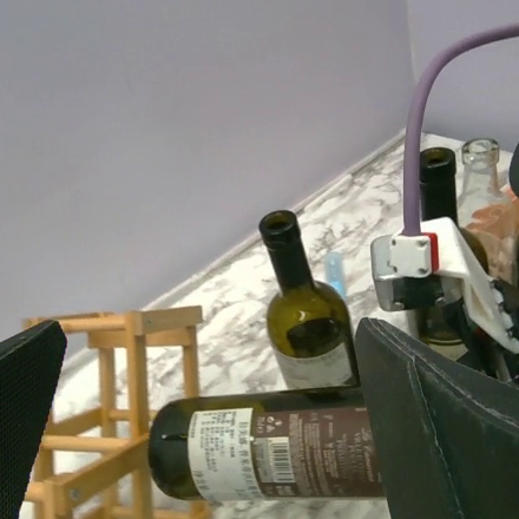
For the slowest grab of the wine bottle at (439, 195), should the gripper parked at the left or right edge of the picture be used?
Left
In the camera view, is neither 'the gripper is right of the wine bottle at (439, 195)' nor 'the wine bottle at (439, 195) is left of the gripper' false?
No
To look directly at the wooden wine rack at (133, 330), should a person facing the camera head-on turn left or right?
Right
